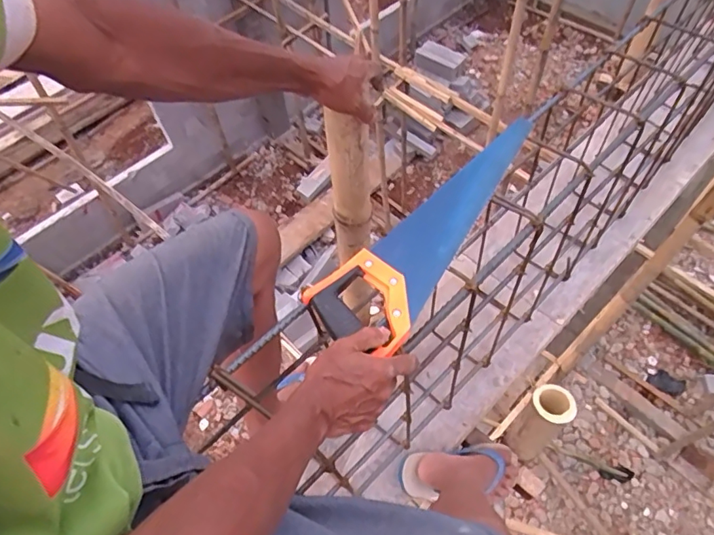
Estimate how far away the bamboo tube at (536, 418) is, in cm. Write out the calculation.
Edges: (569, 391), (511, 450)
Physical size ≈ 15.7 cm
Apparent size = √((569 - 511)² + (450 - 391)²) = 83 px
Focal length ≈ 520 px
Distance = focal length × physical size / apparent size = 520 × 15.7 / 83 = 98.4 cm
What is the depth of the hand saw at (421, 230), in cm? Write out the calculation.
Edges: (307, 306), (532, 124)
Physical size ≈ 36.1 cm
Apparent size = √((532 - 307)² + (306 - 124)²) = 289 px
Distance = focal length × physical size / apparent size = 520 × 36.1 / 289 = 65.0 cm
